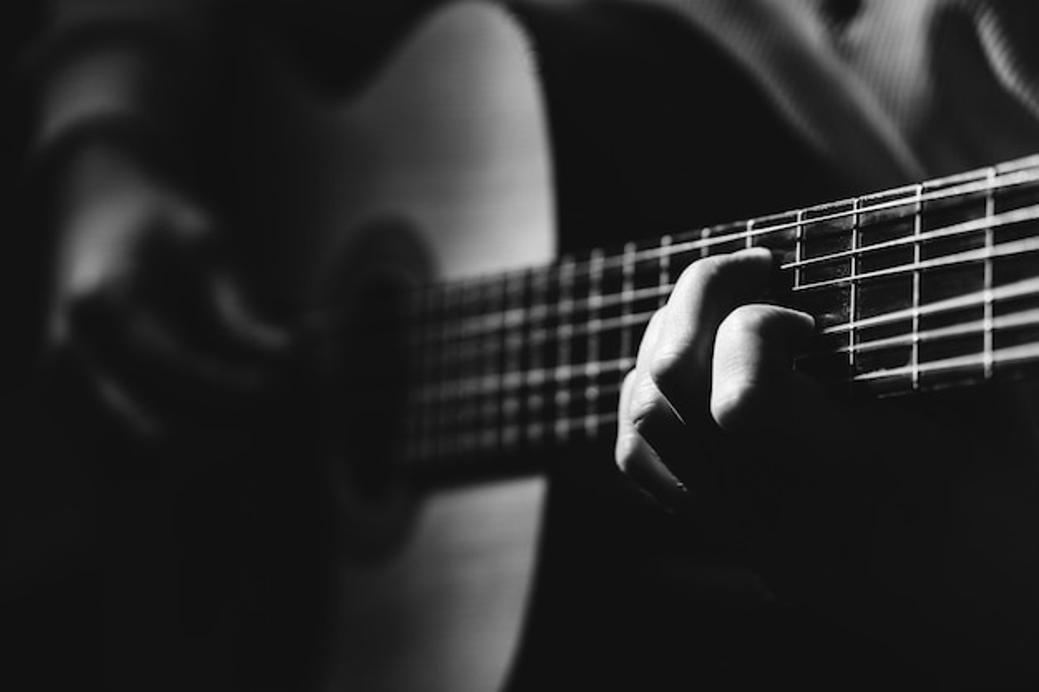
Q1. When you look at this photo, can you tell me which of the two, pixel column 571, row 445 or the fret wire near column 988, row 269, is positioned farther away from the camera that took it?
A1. pixel column 571, row 445

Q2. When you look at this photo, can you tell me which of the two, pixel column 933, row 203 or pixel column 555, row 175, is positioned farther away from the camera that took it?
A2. pixel column 555, row 175

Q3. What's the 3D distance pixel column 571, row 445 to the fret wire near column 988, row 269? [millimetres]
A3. 155

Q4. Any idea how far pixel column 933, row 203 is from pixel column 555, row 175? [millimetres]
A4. 177

